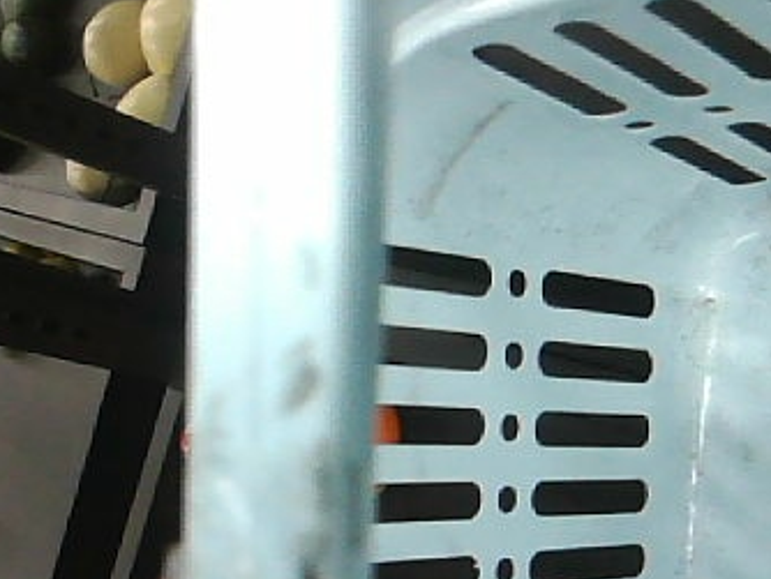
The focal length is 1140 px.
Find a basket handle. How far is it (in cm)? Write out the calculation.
Position in the image: (273, 384)
Edge pixels: (185, 472), (372, 477)
Span in pixels = sqrt((372 - 185)**2 + (477 - 472)**2) = 187 px
Actual span ~ 1.3 cm
Depth = focal length * actual span / span in pixels = 1140 * 1.3 / 187 = 7.9 cm
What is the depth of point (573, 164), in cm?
25.2
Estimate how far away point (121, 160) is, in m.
0.773
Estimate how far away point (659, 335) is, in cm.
29.2
